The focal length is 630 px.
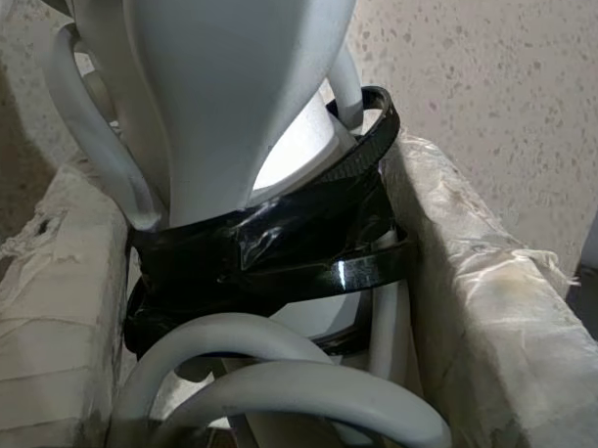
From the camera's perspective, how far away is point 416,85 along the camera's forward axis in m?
0.30

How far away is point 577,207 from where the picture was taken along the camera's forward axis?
1.208 feet

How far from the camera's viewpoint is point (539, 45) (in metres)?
0.33

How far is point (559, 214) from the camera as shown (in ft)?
1.19

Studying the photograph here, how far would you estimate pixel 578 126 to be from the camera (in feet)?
1.16

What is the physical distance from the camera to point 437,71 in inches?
11.97

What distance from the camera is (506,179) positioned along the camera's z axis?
338mm
